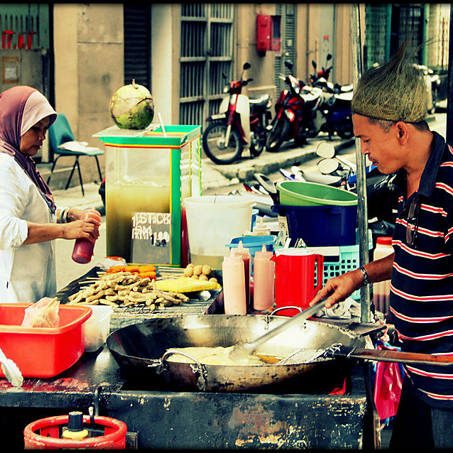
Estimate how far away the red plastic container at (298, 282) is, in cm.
321.7
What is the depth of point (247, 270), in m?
3.297
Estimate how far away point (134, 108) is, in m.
4.207
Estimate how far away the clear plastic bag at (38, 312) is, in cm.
249.6
